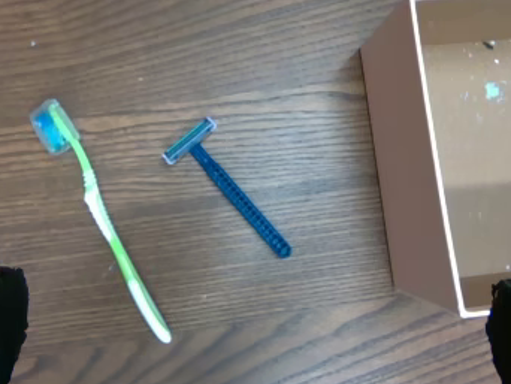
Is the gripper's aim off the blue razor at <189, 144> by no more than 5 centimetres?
No
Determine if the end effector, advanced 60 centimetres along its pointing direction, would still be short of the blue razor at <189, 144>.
No
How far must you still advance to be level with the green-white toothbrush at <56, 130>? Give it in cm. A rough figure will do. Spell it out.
Twenty-four centimetres
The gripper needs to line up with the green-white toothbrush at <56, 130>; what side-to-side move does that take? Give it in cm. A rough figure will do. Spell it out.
Left by fourteen centimetres
